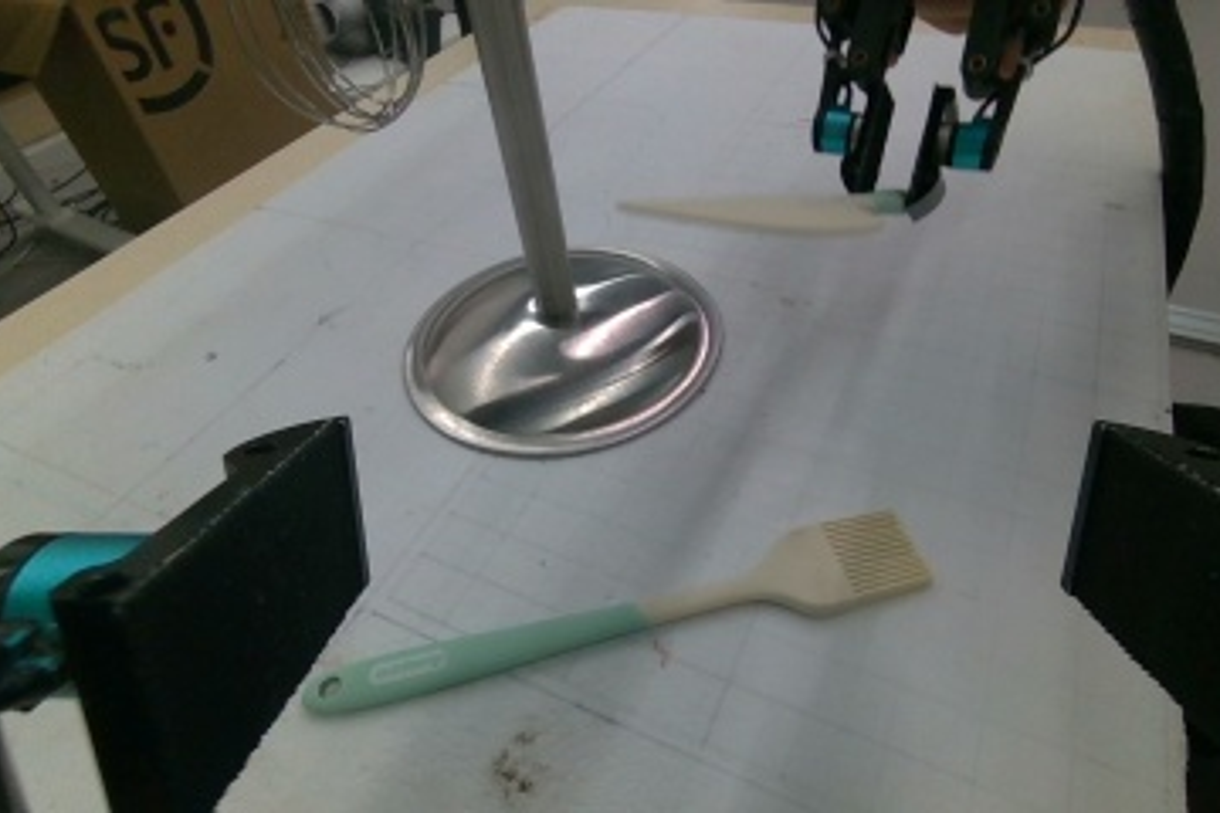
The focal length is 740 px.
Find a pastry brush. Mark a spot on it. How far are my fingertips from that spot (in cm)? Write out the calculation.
Where the fingertips would meet: pixel (708, 447), depth ≈ 11.2 cm
Pastry brush: pixel (635, 618), depth ≈ 23.8 cm
Ahead = object depth − fingertip depth = 23.8 − 11.2 = 12.6 cm
Right of the fingertips ≈ -1.2 cm
Down from the fingertips ≈ 6.3 cm
Straight-line distance = √(ahead² + right² + down²) = √(12.6² + (-1.2)² + 6.3²) = 14.1 cm
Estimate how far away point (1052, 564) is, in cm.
24.4
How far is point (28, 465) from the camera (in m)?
0.311
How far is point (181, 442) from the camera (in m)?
0.316
